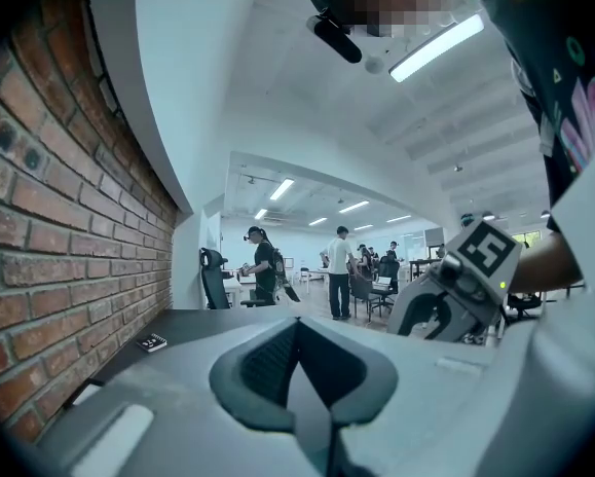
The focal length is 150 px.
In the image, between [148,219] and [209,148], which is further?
[209,148]

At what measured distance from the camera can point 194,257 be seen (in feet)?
3.235

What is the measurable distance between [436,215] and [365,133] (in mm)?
3012

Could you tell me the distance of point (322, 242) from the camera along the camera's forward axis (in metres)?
4.918

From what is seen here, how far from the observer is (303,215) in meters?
4.809

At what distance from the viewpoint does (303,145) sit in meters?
1.693

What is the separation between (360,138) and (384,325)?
9.860ft

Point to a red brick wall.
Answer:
(52, 176)

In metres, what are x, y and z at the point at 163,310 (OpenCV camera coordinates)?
(-0.753, 0.416, 0.665)

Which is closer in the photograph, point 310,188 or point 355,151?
point 355,151

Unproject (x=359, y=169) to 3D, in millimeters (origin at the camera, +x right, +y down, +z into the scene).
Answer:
(912, -1019, 2095)

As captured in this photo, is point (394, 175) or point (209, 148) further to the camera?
point (394, 175)

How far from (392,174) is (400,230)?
2.829m

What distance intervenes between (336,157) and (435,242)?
470.6 cm

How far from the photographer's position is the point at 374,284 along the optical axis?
9.699 ft

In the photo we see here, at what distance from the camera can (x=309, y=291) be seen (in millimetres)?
4665

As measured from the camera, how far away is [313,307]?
10.468ft

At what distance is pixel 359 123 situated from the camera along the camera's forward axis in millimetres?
2260
